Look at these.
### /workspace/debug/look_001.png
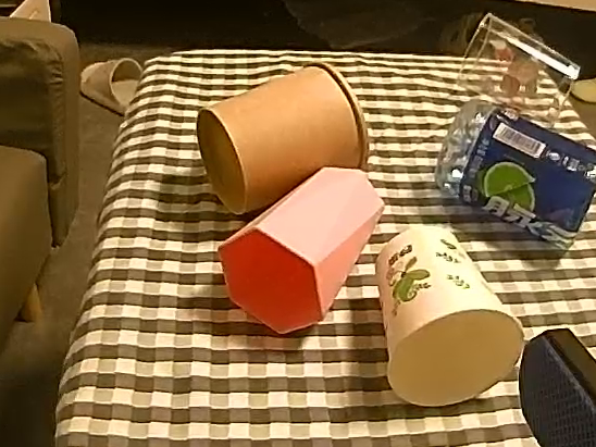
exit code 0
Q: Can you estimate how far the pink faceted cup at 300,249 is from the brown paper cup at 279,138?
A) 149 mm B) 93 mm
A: B) 93 mm
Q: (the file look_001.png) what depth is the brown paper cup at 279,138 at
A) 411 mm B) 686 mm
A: A) 411 mm
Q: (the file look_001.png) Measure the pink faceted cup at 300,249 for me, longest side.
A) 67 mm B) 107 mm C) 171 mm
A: B) 107 mm
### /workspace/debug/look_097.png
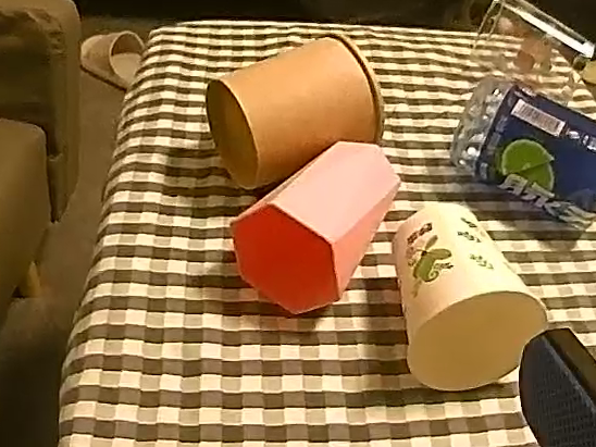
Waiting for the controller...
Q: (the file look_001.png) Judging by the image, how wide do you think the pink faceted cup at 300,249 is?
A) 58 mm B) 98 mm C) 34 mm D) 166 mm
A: A) 58 mm
